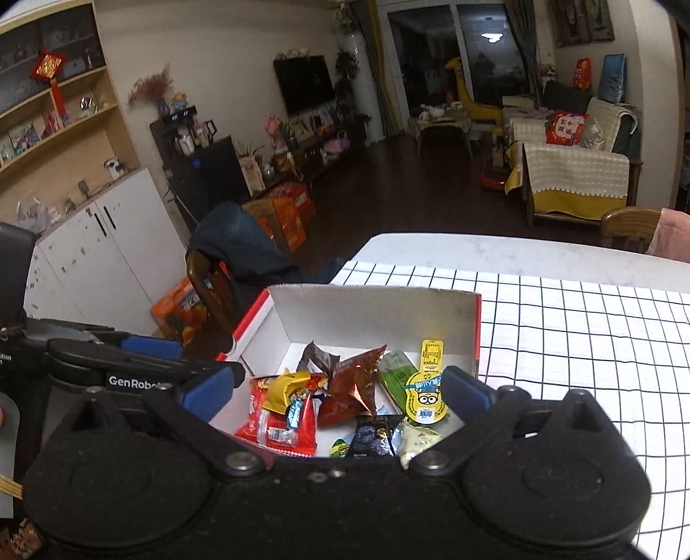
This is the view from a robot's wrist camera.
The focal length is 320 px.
Q: The spot at pixel (201, 204) — depth?
[A] 2002 mm [B] 1028 mm
A: [A] 2002 mm
Q: The spot at pixel (545, 367) — depth?
[A] 649 mm [B] 342 mm [C] 1232 mm [D] 180 mm
A: [B] 342 mm
Q: The spot at pixel (131, 418) — depth?
[A] 132 mm [B] 70 mm [C] 37 mm
A: [B] 70 mm
Q: The spot at pixel (201, 507) — depth?
[A] 41 mm [B] 19 mm [C] 28 mm [D] 13 mm
A: [A] 41 mm
Q: The spot at pixel (332, 233) — depth?
[A] 4968 mm [B] 1075 mm [C] 2310 mm [D] 10681 mm
A: [C] 2310 mm
Q: The spot at pixel (229, 355) — depth?
[A] 357 mm [B] 252 mm
A: [A] 357 mm
